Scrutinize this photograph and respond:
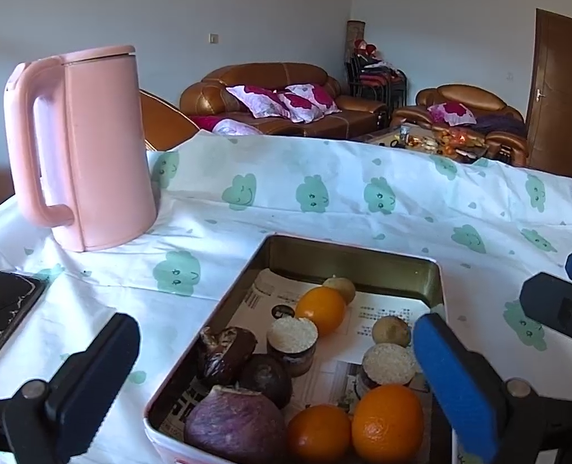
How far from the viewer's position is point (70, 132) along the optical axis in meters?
0.276

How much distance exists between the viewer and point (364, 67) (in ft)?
12.937

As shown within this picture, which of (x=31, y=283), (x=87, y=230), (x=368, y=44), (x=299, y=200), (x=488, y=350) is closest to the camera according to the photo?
(x=488, y=350)

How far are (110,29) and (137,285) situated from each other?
242.4 cm

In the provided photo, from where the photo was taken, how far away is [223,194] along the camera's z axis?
0.450 meters

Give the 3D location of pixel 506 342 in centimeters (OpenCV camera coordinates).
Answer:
(18.6, 9.5, 23.5)

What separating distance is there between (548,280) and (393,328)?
13.7 cm

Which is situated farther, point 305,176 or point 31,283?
point 305,176

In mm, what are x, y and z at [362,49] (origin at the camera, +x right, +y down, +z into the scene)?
(1024, -2386, 3953)

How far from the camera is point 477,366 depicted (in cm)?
7.8

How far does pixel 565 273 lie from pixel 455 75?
14.261 ft

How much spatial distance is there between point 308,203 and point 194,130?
958 millimetres

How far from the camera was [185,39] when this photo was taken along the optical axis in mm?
2398

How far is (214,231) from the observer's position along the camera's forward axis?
35.6 cm

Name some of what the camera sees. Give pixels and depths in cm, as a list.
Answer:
- pink kettle (84, 149): 29.2 cm
- big purple fruit (237, 425): 13.4 cm
- tin (341, 252): 28.6 cm

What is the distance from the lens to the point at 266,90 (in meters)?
2.699

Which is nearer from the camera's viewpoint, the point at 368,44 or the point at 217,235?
the point at 217,235

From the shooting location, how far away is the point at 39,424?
0.049m
